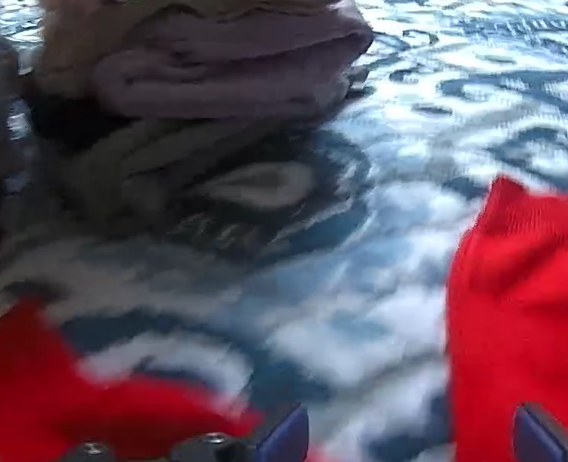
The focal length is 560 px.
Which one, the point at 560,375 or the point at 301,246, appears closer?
the point at 560,375

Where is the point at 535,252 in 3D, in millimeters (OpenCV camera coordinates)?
(137, 10, 286)

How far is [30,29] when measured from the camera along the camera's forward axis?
600mm

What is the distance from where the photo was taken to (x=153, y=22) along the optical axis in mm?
300

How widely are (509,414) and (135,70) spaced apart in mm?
256

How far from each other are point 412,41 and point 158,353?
389 mm

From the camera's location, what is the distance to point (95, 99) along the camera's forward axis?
0.975 ft

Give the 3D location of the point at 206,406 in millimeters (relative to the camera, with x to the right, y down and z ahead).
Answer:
(-33, 68, 215)

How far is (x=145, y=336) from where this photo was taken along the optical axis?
0.854 feet

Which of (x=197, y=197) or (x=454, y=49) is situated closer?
(x=197, y=197)

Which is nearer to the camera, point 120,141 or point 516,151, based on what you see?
point 120,141

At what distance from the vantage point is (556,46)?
523 mm

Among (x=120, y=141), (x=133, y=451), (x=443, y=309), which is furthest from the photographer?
(x=120, y=141)

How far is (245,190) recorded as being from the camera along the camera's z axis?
1.116 ft

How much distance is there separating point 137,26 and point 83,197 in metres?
0.100

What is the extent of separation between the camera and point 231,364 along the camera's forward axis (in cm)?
24.7

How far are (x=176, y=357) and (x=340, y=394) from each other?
7.7 cm

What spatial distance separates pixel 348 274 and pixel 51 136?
0.667ft

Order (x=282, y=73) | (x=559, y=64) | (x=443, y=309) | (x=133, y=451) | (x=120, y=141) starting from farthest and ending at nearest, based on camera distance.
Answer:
1. (x=559, y=64)
2. (x=282, y=73)
3. (x=120, y=141)
4. (x=443, y=309)
5. (x=133, y=451)

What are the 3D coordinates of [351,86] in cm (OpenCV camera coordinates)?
(5.1, -11.6, 43.5)

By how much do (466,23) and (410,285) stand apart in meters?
0.398

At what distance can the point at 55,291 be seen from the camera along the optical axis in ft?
0.934

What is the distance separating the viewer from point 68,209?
335 mm
